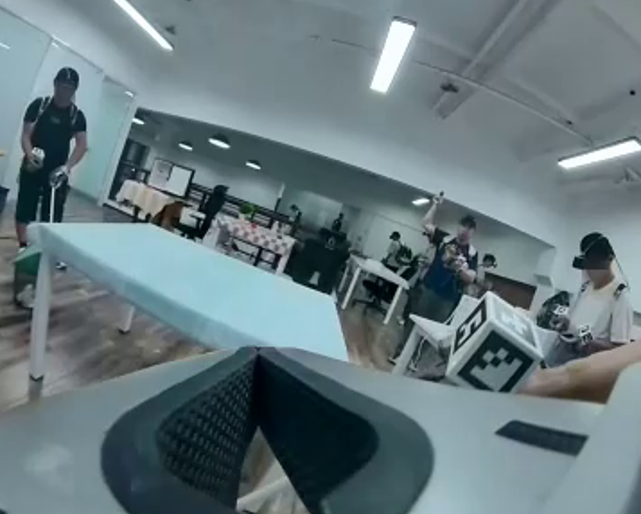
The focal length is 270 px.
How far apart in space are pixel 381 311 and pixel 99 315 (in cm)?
429.7

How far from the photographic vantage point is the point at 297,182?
5.00 metres

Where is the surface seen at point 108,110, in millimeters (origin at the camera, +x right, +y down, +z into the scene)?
(-3672, -2572, 3405)

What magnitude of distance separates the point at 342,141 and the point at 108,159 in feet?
13.68

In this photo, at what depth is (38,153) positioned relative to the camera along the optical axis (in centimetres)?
112.9

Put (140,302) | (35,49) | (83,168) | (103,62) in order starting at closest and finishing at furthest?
1. (140,302)
2. (35,49)
3. (103,62)
4. (83,168)

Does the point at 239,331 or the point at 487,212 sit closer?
the point at 239,331

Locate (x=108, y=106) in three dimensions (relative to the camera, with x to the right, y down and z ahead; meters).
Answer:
(-3.654, -2.627, 3.371)

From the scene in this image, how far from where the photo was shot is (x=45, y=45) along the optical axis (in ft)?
5.33

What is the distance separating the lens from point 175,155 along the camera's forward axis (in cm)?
502.4

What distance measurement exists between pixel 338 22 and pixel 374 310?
4.46 m

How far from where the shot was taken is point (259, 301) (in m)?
1.01

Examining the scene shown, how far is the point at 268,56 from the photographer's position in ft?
11.96

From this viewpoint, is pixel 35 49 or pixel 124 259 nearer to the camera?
pixel 124 259

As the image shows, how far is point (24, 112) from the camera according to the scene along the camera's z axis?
1793 millimetres

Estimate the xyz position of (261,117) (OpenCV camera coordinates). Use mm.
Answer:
(-863, -2190, 3847)

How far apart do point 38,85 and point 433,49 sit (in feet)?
16.53

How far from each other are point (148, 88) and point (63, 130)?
11.482ft

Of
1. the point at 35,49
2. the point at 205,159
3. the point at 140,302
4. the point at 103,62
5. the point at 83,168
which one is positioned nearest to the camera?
the point at 140,302

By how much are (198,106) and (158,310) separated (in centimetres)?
437.4

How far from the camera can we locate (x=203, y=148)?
496.2 centimetres

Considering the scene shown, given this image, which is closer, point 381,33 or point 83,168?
point 381,33

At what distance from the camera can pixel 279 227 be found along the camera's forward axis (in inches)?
137.06
